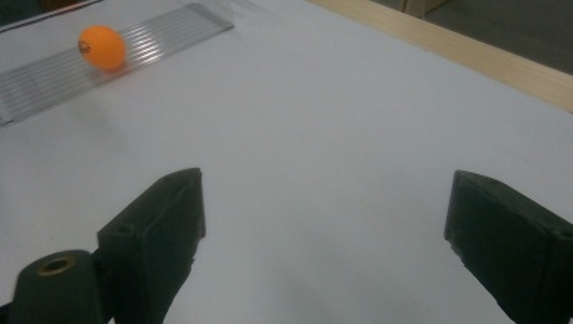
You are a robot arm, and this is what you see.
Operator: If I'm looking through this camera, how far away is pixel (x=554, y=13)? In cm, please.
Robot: The distance between the camera and pixel (x=554, y=13) comes out to 160.2 cm.
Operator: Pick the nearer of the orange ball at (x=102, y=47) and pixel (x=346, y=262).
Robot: In the comparison between the orange ball at (x=102, y=47) and pixel (x=346, y=262), the closer to the camera is pixel (x=346, y=262).
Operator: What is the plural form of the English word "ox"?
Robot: The plural is "oxen".
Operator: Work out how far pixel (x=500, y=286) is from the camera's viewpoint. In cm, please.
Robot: The estimated depth of pixel (x=500, y=286) from the camera is 7.3 cm.
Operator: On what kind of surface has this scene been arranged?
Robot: The scene is arranged on a smooth, pale surface with a wooden strip along one edge.
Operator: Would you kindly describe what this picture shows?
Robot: The picture shows an orange ball on a ribbed, clear or silvery tray at the upper left of a pale surface, with two dark gripper fingers in the foreground.
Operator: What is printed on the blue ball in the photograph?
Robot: The ball is orange, not blue.
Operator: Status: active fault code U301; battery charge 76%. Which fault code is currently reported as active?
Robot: The active fault code is U301.
